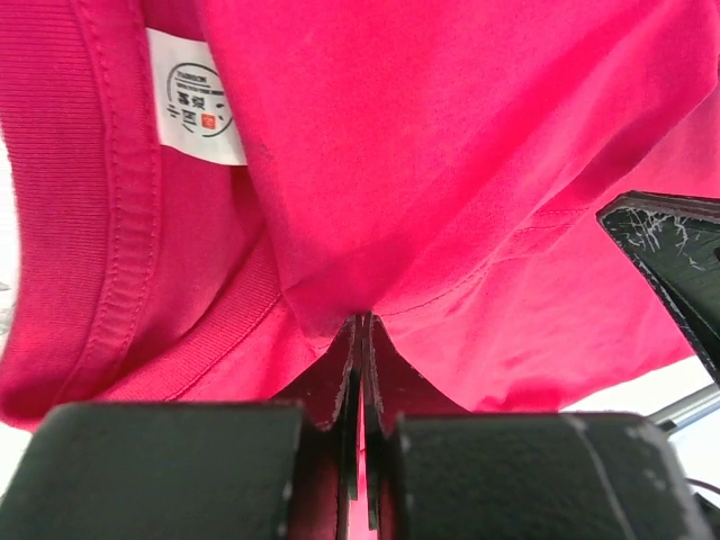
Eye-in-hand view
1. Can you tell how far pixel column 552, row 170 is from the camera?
6.0 inches
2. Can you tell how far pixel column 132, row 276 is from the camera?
4.6 inches
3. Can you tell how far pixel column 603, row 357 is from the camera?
12.5 inches
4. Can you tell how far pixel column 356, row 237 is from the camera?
5.5 inches
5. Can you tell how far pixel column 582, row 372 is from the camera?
12.5 inches
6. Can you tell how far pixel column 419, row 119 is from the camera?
5.0 inches
